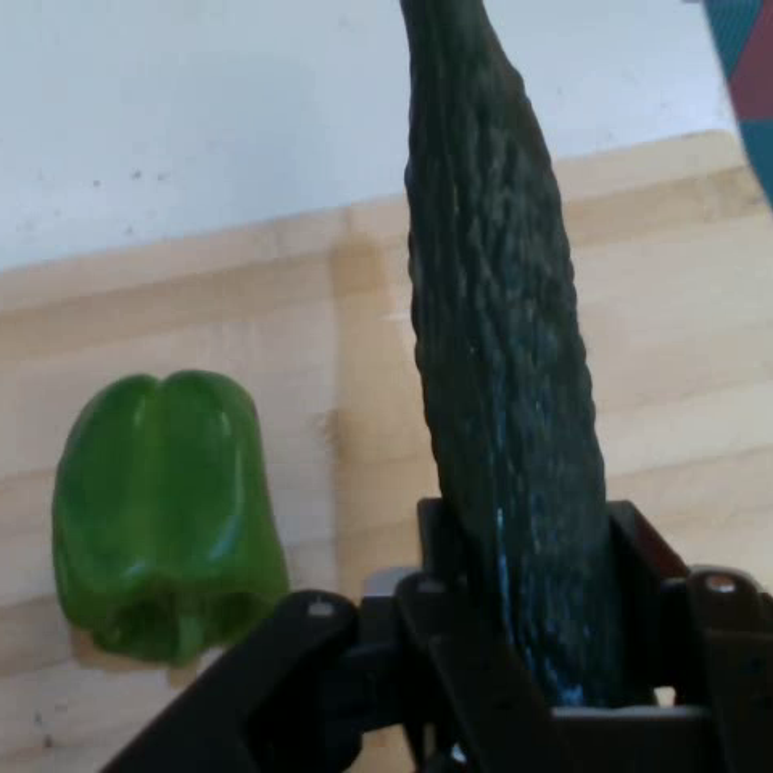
Question: If the camera faces along -z, as in OpenGL, which would have the smaller z coordinate, the cucumber or the pepper located at 165,516?
Answer: the pepper

Question: If this photo were printed as a transparency, would the cucumber appear on the right or left when viewed face-up?
Answer: right

Question: If a fog effect that thickens with distance were added to this image, which of the pepper located at 165,516 or the cucumber would look more washed out?
Answer: the pepper

Question: If the image is given a quarter turn clockwise, would the cucumber end up below or above the pepper located at 165,516?
Answer: below

Question: Is the horizontal gap from the pepper located at 165,516 to the left edge bigger than half the image width?
Answer: no

Question: If a gradient fades the image to black at its bottom edge, which of the pepper located at 165,516 or the cucumber would be dimmed more?
Answer: the pepper

